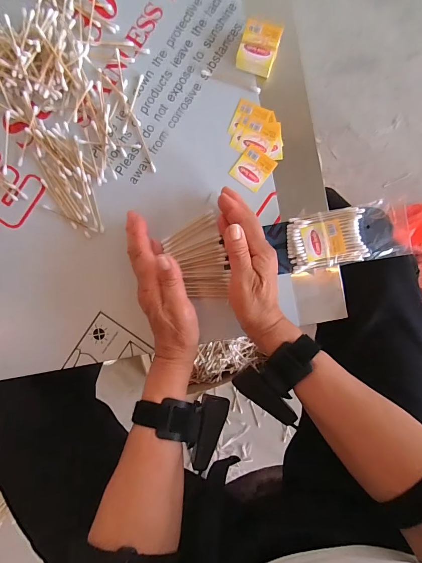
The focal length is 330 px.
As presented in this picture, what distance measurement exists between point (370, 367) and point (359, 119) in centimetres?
72.0

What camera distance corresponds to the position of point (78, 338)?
388 millimetres

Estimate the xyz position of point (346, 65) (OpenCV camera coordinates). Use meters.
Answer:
(0.343, -0.548, 0.825)

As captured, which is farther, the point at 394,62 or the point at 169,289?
the point at 394,62

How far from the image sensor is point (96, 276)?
38.7 cm

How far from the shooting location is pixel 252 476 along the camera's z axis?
0.419 meters

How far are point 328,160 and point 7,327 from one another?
2.608ft

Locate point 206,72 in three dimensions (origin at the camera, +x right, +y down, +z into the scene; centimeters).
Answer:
(-0.6, -24.5, 38.2)

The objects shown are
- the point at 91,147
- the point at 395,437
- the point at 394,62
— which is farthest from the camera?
the point at 394,62

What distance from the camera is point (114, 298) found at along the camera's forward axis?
15.28 inches

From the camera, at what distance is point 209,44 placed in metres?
0.383

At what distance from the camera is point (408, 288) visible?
371 millimetres

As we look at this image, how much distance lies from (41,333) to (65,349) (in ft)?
0.128

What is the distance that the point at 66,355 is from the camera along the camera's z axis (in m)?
0.389

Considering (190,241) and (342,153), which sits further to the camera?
(342,153)

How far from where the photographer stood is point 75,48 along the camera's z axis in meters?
0.374

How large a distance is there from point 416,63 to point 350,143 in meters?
0.251

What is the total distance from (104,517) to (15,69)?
0.456m

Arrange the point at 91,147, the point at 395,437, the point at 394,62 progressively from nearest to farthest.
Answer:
the point at 395,437
the point at 91,147
the point at 394,62

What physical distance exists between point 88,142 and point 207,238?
17.9cm

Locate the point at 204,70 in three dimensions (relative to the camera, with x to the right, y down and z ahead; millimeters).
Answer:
(-7, -248, 382)

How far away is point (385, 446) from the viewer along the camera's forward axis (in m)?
0.257

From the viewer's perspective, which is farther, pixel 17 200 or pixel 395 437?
pixel 17 200
